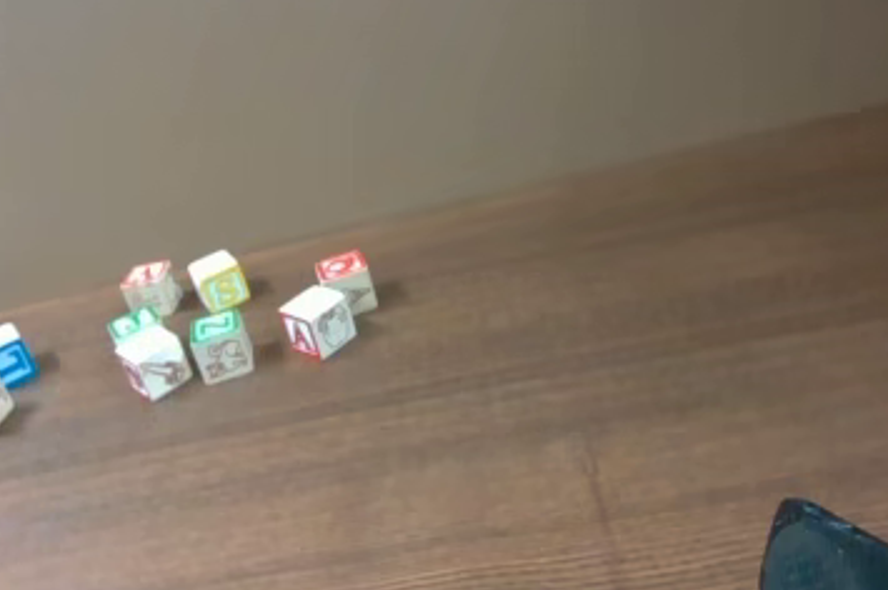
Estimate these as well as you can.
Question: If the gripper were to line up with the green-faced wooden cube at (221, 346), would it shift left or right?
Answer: Left

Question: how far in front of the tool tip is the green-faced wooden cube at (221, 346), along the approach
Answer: 0.334 m

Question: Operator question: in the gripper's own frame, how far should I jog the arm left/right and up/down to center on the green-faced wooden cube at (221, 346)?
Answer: Left: 0.091 m, then down: 0.183 m

